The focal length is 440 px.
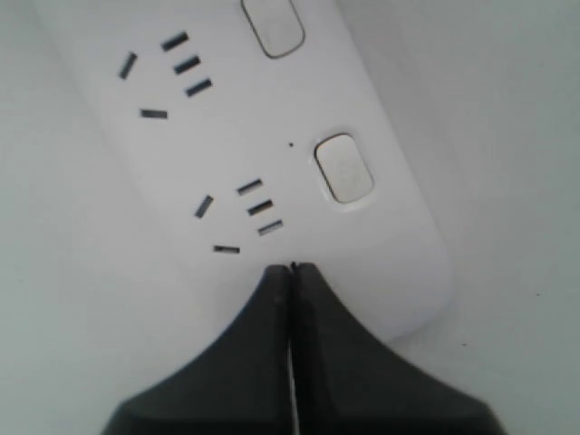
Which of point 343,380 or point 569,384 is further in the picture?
point 569,384

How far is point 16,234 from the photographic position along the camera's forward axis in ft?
0.521

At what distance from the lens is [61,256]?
0.156m

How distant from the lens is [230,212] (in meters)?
0.137

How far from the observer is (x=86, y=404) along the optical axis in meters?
0.174

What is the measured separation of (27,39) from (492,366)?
0.184 metres

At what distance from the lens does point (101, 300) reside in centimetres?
15.9

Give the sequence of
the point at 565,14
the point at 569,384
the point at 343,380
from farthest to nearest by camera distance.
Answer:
the point at 569,384 → the point at 565,14 → the point at 343,380

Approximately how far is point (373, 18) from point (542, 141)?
0.061m

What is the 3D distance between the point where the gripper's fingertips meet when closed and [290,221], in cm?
3.0

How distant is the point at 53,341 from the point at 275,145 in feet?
0.375

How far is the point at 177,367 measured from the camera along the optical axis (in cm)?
16.4

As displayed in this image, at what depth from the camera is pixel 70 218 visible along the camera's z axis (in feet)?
0.509

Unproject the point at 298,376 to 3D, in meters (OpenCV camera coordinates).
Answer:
(0.002, 0.041, 0.104)

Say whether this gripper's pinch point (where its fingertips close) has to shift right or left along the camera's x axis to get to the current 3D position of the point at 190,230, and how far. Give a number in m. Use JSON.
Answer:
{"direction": "left", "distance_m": 0.032}

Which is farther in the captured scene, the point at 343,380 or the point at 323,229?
the point at 323,229

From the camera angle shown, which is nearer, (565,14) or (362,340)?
(362,340)

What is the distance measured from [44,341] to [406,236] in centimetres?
13.8

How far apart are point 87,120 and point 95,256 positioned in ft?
0.152

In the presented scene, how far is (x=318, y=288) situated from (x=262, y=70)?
65 millimetres

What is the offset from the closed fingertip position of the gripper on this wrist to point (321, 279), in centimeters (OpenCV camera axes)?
(0.6, -1.2, -1.2)

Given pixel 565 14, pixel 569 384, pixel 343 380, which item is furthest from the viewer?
pixel 569 384

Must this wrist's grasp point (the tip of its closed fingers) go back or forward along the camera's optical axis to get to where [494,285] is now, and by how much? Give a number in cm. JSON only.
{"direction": "forward", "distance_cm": 2.4}

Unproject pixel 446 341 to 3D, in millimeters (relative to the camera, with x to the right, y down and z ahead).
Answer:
(53, 48, 150)

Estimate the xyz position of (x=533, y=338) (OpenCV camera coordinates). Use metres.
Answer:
(0.080, 0.046, 0.147)

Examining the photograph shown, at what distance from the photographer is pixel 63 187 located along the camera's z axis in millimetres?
153

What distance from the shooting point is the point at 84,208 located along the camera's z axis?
15.4 cm
